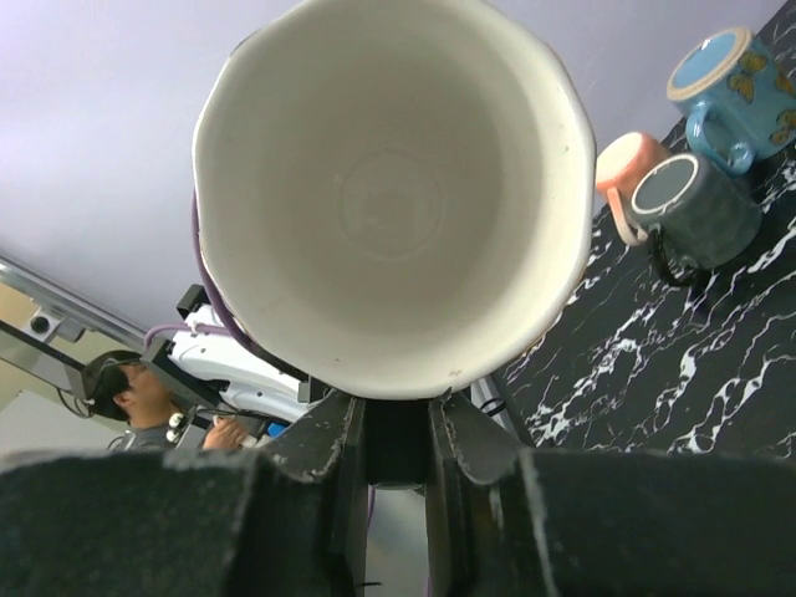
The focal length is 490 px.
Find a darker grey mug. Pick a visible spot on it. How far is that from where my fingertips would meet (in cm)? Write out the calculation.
Where the fingertips would meet: pixel (397, 367), depth ≈ 14.9 cm
Darker grey mug: pixel (700, 220), depth ≈ 44.9 cm
Ahead = object depth - fingertip depth = 44.9 - 14.9 = 30.0 cm
Right of the fingertips ≈ 27.9 cm
Down from the fingertips ≈ -9.7 cm
Straight-line distance = √(ahead² + right² + down²) = √(30.0² + 27.9² + (-9.7)²) = 42.1 cm
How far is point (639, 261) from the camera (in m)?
0.578
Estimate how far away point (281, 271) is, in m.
0.110
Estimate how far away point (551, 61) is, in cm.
9.1
